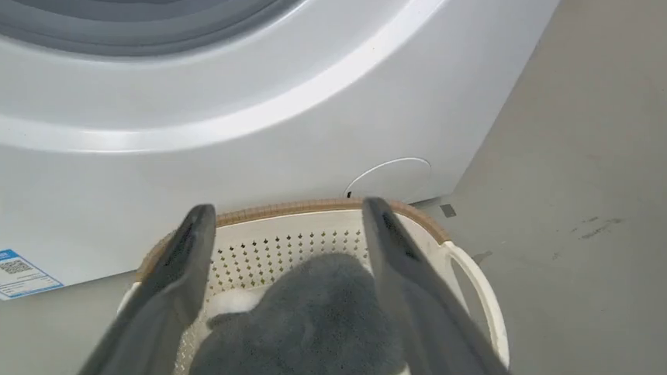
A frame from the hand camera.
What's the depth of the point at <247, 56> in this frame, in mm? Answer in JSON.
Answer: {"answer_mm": 288}
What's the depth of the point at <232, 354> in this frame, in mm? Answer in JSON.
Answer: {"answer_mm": 347}
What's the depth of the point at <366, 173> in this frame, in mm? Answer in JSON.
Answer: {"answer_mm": 434}
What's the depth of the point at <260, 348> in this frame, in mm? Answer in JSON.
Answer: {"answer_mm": 344}
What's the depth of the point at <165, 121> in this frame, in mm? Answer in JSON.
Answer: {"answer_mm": 307}
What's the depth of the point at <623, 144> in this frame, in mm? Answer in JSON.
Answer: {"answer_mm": 665}
